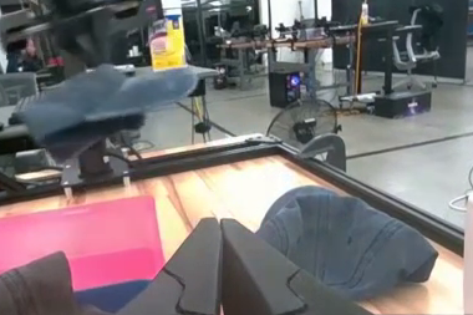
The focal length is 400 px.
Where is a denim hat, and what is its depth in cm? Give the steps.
Position in the image: (357, 249)
Edge pixels: (272, 204), (417, 282)
Size in the image = √((417 − 272)² + (282 − 204)²) = 165 px
Actual size ≈ 16.2 cm
Distance = focal length × actual size / size in the image = 400 × 16.2 / 165 = 39.3 cm
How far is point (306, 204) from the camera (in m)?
0.446
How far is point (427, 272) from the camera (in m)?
0.366
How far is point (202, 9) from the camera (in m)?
5.124
